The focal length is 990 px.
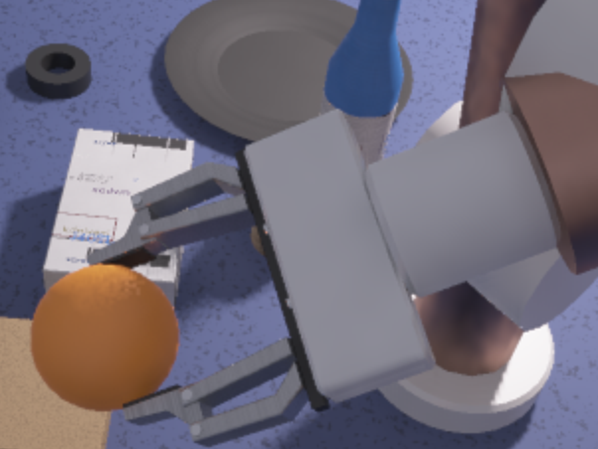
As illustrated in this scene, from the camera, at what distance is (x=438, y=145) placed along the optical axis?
0.387 m

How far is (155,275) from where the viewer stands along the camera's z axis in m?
0.718

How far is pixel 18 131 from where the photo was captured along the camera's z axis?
891 millimetres

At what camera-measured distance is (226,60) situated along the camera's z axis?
3.245 feet

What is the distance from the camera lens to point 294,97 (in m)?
0.962

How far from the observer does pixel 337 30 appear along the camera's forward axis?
3.397ft
